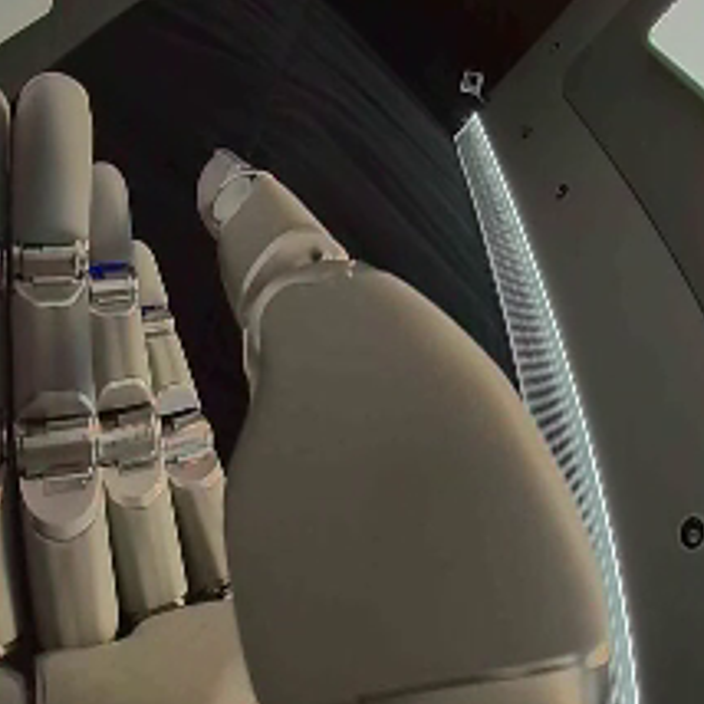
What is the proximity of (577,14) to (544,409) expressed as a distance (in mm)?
2094

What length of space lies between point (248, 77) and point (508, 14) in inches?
82.32

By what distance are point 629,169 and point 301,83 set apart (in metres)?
1.424

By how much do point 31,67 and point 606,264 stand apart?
1.889 meters

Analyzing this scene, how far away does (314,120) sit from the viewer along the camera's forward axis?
4.941 ft

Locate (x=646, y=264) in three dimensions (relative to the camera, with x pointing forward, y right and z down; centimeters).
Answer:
(151.5, 113.0, -25.0)

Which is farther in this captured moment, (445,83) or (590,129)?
(445,83)

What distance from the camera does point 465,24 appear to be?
101.36 inches

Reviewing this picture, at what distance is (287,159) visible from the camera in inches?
49.42

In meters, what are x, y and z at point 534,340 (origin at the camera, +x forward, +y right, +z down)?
(1.766, 0.749, -0.035)

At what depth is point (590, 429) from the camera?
146.2cm

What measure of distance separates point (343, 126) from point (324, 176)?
1.316 ft

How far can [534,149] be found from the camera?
2.245 metres

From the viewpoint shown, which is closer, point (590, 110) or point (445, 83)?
point (590, 110)

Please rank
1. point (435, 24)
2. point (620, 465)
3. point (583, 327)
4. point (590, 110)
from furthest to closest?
point (435, 24), point (590, 110), point (583, 327), point (620, 465)

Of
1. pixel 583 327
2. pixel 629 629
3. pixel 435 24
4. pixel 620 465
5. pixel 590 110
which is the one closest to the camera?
pixel 629 629

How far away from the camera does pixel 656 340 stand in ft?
4.558

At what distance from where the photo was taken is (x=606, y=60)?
6.651 ft

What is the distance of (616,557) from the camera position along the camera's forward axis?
3.969 ft

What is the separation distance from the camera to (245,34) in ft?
4.774

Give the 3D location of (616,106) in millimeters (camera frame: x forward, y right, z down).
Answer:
(1880, 1326, -920)

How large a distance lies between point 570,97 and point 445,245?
3.828 ft
